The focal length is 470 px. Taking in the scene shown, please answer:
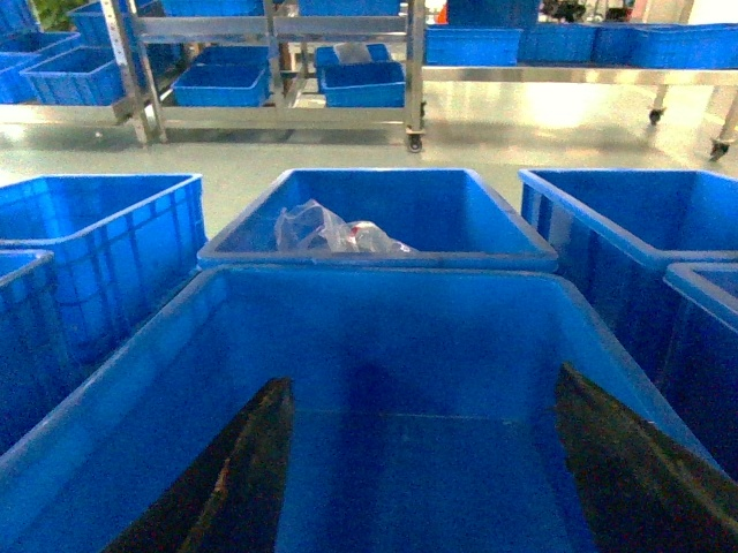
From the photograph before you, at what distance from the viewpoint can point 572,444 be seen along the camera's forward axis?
9.4cm

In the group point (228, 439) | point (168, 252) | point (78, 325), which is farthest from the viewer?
point (168, 252)

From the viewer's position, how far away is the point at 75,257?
51.3cm

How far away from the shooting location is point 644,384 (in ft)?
0.851

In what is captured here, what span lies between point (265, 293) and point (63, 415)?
212mm

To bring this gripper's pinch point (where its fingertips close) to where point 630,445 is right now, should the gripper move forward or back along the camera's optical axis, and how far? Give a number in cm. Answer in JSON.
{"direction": "back", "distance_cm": 2.5}

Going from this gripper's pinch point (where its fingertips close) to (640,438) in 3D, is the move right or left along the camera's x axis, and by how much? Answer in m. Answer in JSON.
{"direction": "right", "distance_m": 0.034}

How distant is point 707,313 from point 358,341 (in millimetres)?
290

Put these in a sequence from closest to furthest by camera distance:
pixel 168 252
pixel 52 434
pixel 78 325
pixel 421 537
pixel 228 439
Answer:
pixel 228 439
pixel 52 434
pixel 421 537
pixel 78 325
pixel 168 252

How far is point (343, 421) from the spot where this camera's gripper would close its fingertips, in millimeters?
376

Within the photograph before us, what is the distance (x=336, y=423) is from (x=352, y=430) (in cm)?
1.8

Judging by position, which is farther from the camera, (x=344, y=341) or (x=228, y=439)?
(x=344, y=341)

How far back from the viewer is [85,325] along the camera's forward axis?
1.726ft

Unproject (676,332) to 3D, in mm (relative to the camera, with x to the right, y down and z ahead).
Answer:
(256, 38, 400)

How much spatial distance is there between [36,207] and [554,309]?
0.902 m

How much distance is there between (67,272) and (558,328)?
49.8 centimetres

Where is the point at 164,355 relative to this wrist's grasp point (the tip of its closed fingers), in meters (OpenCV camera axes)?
(-0.157, 0.024, 0.222)

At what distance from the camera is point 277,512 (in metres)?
0.094

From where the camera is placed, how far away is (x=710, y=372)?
0.360 metres

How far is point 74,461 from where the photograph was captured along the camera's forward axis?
0.775 feet

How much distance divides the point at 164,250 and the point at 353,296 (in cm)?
42.7

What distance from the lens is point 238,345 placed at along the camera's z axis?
44.4cm

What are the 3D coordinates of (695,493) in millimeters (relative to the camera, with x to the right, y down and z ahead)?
(45, 29, 65)

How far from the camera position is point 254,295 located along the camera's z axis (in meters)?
0.430

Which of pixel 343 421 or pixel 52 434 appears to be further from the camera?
pixel 343 421

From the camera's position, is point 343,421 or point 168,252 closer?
point 343,421

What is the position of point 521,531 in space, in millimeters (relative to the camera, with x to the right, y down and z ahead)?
(108, 184, 350)
